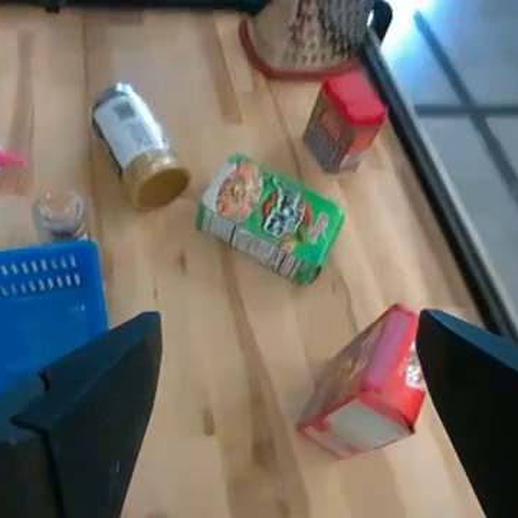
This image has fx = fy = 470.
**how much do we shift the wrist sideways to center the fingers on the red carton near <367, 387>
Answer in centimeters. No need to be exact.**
Right: 5 centimeters.

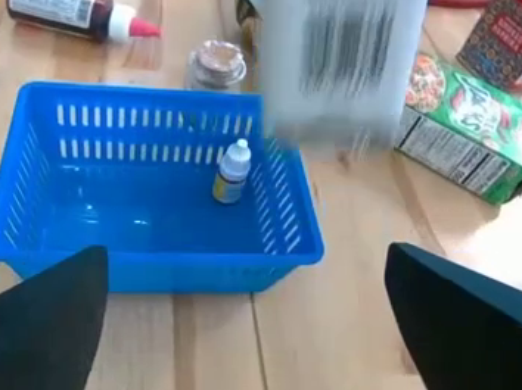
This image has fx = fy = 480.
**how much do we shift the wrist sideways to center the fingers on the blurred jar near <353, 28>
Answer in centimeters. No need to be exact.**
Right: 3 centimeters.

